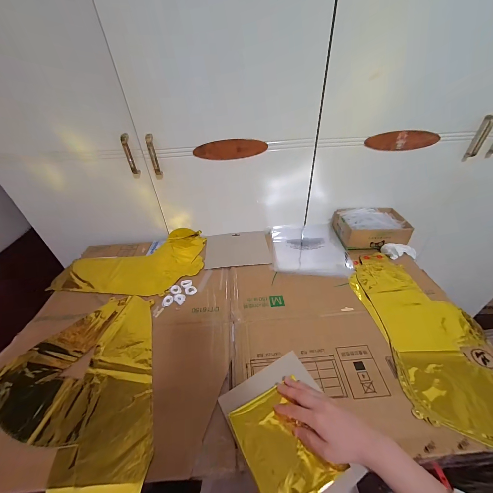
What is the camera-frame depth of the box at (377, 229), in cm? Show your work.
Opposite edges: (333, 229), (413, 227)
Real size across the line of sight ≈ 24.4 cm
Size in pixels = √((413 - 333)² + (229 - 227)²) = 80 px
Focal length ≈ 230 px
Depth = focal length · real size / size in pixels = 230 · 24.4 / 80 = 70.2 cm
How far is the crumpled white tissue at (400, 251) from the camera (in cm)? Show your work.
Opposite edges: (380, 251), (416, 253)
Real size across the line of sight ≈ 10.5 cm
Size in pixels = √((416 - 380)² + (253 - 251)²) = 36 px
Depth = focal length · real size / size in pixels = 230 · 10.5 / 36 = 67.1 cm
